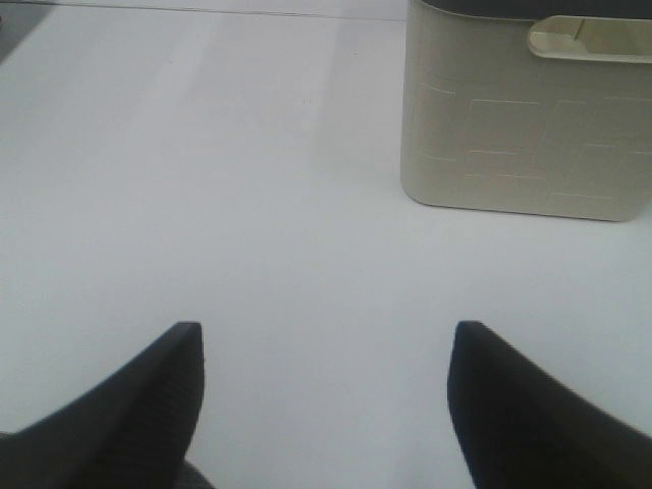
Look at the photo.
Q1. How far is the spot at (16, 99) away from the spot at (169, 92)?
[A] 11.1 in
[B] 19.3 in
[C] 6.5 in
A1. C

Q2. Is the spot at (388, 241) more remote from the camera than the spot at (16, 99)?
[A] Yes
[B] No
A2. B

Q3. Estimate depth: the spot at (131, 460).
[A] 1.8 in
[B] 3.1 in
A3. B

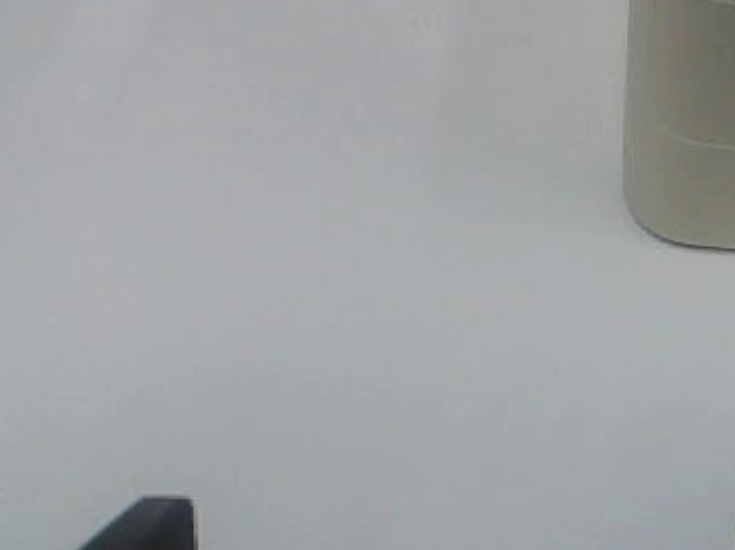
Q4. How far is the spot at (720, 449) away from the spot at (705, 40)?
[A] 3.7 in
[B] 9.1 in
[C] 14.3 in
[D] 5.8 in
A4. D

Q5. Is the spot at (384, 282) more remote from the camera than the spot at (720, 449)?
[A] Yes
[B] No
A5. A

Q6. Estimate depth: the spot at (705, 40).
[A] 14.3 in
[B] 10.0 in
[C] 7.0 in
[D] 4.9 in
A6. A

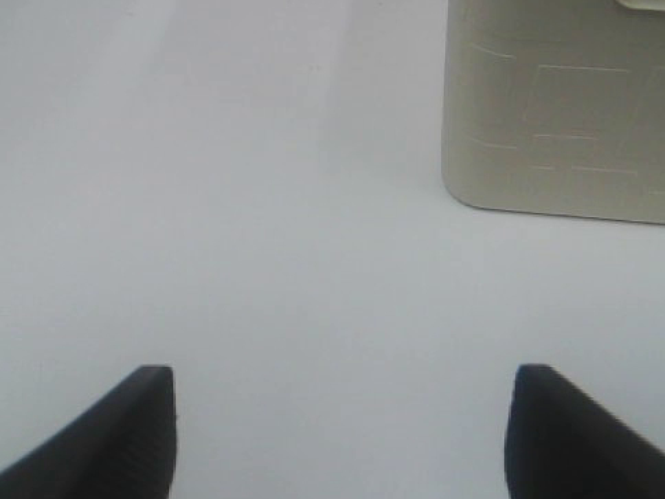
Q7. How far is the spot at (227, 205) away from the spot at (128, 402)?
[A] 25.1 in
[B] 14.7 in
A7. B

Q8. Is the spot at (227, 205) more remote from the camera than the spot at (105, 490)?
[A] Yes
[B] No
A8. A

Q9. Estimate depth: the spot at (121, 428).
[A] 0.8 in
[B] 3.7 in
[C] 7.9 in
[D] 1.7 in
A9. B

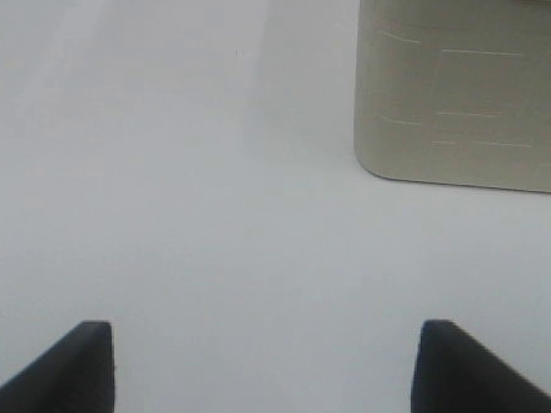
Q10. How far is the spot at (120, 122) away from the spot at (314, 142)?
[A] 6.2 in
[B] 3.9 in
[C] 10.0 in
A10. A

Q11. Is the spot at (120, 122) more remote from the camera than the spot at (58, 365)?
[A] Yes
[B] No
A11. A

Q12. Estimate depth: the spot at (217, 349).
[A] 23.1 in
[B] 14.9 in
[C] 9.6 in
[D] 35.7 in
A12. B

